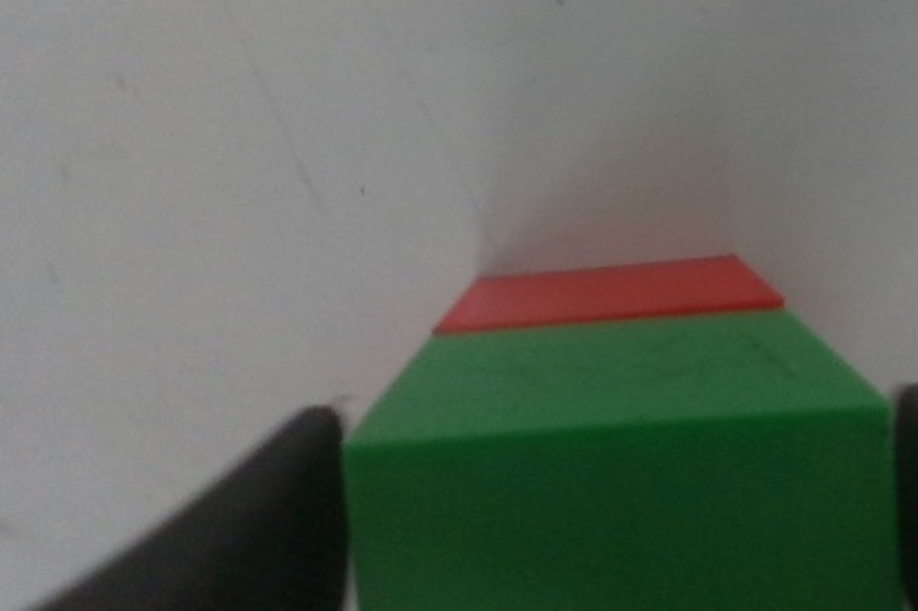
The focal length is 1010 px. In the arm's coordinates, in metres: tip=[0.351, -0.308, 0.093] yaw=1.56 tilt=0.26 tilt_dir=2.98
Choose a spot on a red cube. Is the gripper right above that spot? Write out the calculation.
Red cube: at (607, 292)
Where the gripper would land: (621, 473)
Offset right in the image ≈ 0.002 m
Offset up in the image ≈ 0.011 m
Image right, in the arm's axes = (cos(yaw), sin(yaw)) = (cos(1.56), sin(1.56)) = (0.011, 1.000)
Image up, in the arm's axes = (-sin(yaw), cos(yaw)) = (-1.000, 0.011)
Move = offset right * image right + offset up * image up = 0.002 * (0.011, 1.000) + 0.011 * (-1.000, 0.011) = (-0.011, 0.002) m
New position = tip + move = (0.351, -0.308) + (-0.011, 0.002) = (0.340, -0.306) m
Length of the move = sqrt((-0.011)^2 + 0.002^2) = 0.011 m
Lined up (within 0.02 m)? 0.011 < 0.02, so yes
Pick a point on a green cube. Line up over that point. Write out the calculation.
Green cube: at (623, 465)
Where the gripper would land: (621, 473)
Offset right in the image ≈ -0.001 m
Offset up in the image ≈ 0.008 m
Image right, in the arm's axes = (cos(yaw), sin(yaw)) = (cos(1.56), sin(1.56)) = (0.011, 1.000)
Image up, in the arm's axes = (-sin(yaw), cos(yaw)) = (-1.000, 0.011)
Move = offset right * image right + offset up * image up = -0.001 * (0.011, 1.000) + 0.008 * (-1.000, 0.011) = (-0.008, -0.001) m
New position = tip + move = (0.351, -0.308) + (-0.008, -0.001) = (0.343, -0.309) m
Length of the move = sqrt((-0.008)^2 + (-0.001)^2) = 0.008 m
Lined up before moving (within 0.02 m)? 0.008 < 0.02, so yes
